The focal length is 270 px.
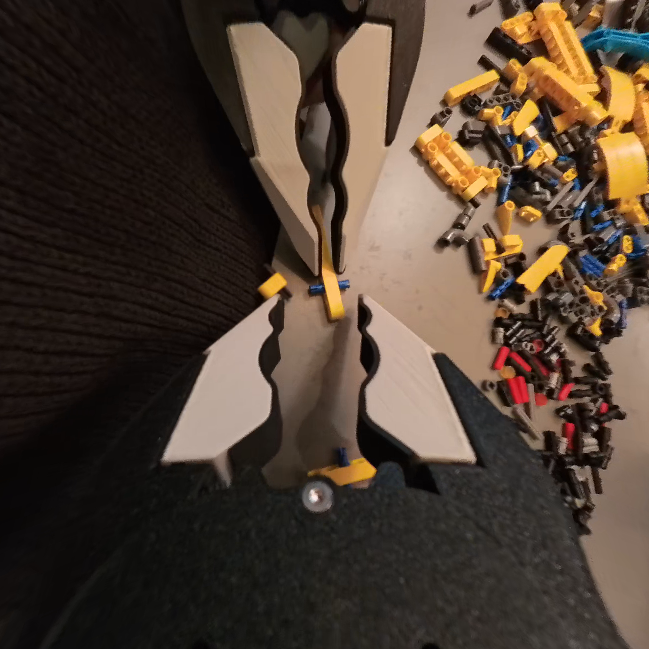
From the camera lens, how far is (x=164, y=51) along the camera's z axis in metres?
0.103

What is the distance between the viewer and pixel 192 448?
0.212 feet

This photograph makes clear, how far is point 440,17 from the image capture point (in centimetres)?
22.5

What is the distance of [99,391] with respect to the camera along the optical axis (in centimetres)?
9.4

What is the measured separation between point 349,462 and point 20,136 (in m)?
0.169

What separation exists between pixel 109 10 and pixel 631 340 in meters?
0.337

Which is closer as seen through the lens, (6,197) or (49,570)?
(6,197)

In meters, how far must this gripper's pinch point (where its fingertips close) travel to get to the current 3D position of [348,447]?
0.083

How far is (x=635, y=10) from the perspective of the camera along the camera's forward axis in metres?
0.246

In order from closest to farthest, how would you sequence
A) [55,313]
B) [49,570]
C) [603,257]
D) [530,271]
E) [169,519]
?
[169,519] → [55,313] → [49,570] → [530,271] → [603,257]

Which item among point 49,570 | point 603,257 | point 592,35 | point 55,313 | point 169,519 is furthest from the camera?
point 592,35

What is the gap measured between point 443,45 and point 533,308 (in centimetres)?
22.2

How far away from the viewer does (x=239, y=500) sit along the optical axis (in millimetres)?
52

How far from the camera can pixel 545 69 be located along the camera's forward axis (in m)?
0.213

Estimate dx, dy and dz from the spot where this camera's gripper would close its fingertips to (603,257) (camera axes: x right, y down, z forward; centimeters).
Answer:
(21.1, -3.7, 5.3)

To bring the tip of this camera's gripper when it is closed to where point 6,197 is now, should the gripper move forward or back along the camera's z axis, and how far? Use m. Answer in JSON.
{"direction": "back", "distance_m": 0.086}

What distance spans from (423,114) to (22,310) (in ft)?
0.829

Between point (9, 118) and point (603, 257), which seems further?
point (603, 257)

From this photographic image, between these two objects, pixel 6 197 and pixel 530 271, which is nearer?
pixel 6 197

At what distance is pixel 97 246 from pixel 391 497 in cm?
10.6

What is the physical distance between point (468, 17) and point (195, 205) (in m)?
0.298

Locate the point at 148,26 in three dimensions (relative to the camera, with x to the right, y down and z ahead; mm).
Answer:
(-64, -109, 99)

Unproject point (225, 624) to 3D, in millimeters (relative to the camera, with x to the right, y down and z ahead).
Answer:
(-14, 42, 38)

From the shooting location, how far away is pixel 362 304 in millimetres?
127

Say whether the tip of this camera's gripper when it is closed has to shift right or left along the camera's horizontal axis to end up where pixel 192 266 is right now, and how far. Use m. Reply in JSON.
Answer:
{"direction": "left", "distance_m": 0.056}

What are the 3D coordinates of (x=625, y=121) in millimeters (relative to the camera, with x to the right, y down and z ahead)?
(256, -172, 231)

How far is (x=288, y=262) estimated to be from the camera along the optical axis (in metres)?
0.162
